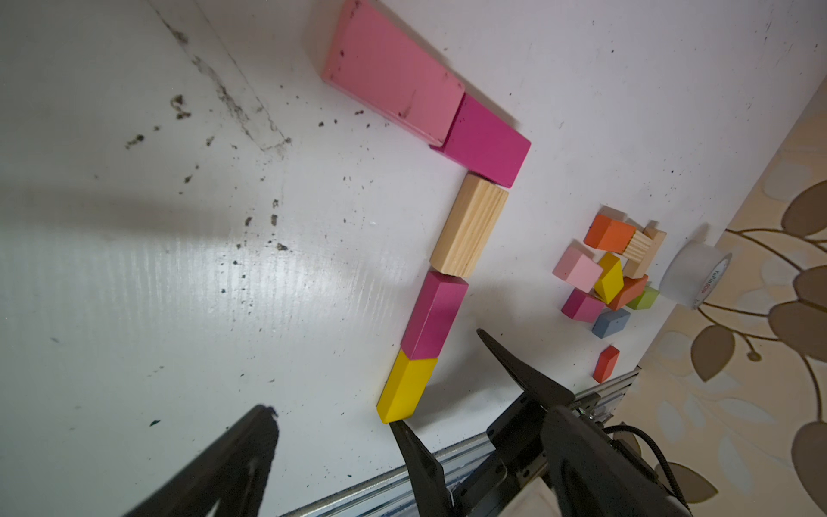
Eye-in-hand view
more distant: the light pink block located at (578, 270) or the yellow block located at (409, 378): light pink block
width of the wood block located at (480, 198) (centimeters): 3.1
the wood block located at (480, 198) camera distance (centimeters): 17.4
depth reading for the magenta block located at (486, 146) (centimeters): 15.9
